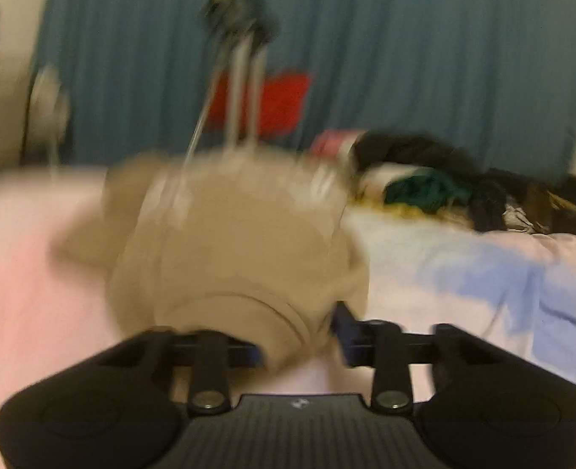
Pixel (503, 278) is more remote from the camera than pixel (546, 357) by 0.087 m.
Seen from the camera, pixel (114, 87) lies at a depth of 1.220 m.
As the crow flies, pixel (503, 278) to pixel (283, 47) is 1.238 m.
